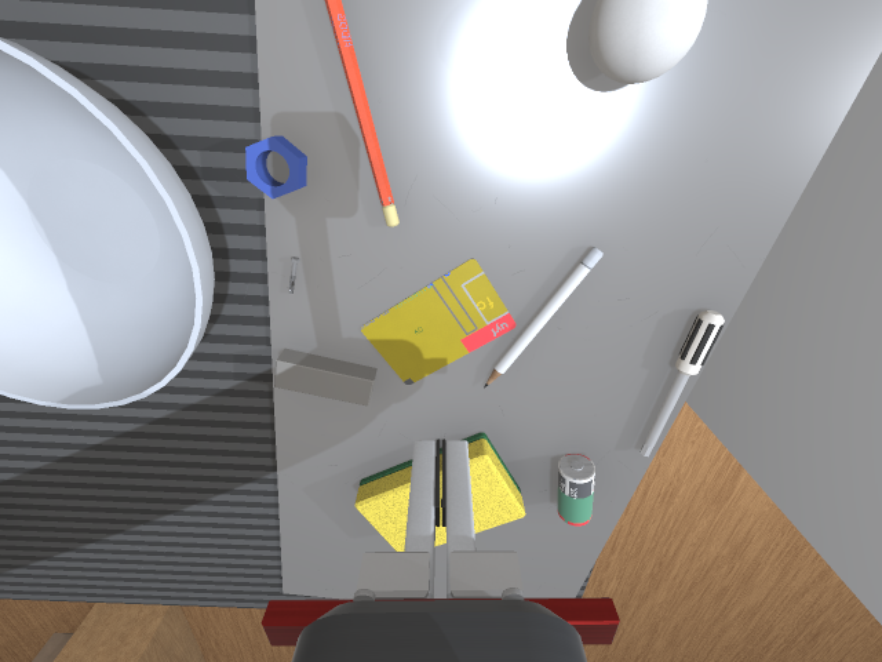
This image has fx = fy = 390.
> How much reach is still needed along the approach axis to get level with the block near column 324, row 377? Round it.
0.09 metres
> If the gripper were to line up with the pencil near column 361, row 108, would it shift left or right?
Left
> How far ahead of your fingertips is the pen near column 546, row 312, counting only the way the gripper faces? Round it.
0.10 metres
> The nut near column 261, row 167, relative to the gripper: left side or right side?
Left
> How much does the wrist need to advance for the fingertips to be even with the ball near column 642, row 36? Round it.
0.07 metres
